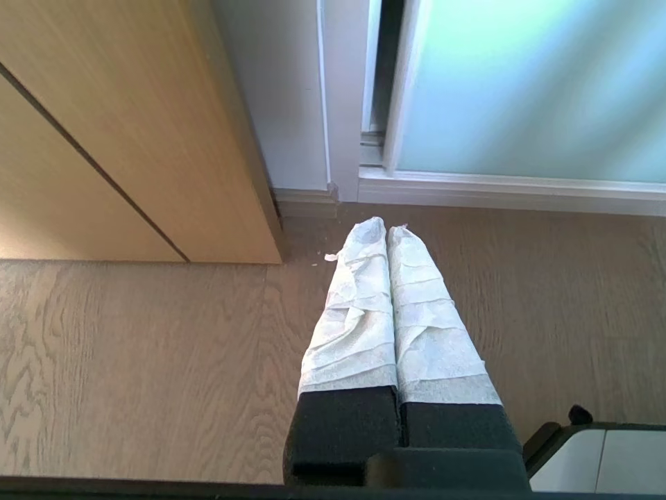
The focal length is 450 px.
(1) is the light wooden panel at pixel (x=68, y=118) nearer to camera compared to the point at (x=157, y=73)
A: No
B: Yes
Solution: A
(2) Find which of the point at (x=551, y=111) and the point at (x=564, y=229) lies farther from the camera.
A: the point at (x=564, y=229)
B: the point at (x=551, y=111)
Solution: A
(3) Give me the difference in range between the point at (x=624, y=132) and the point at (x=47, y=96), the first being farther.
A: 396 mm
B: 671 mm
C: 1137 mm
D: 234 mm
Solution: D
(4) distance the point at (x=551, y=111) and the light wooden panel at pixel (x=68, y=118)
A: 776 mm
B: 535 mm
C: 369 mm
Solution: B
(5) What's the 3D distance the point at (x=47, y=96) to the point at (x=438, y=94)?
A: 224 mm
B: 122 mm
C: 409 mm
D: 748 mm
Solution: C
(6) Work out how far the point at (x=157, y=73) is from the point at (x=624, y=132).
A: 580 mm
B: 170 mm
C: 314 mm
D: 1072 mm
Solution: A
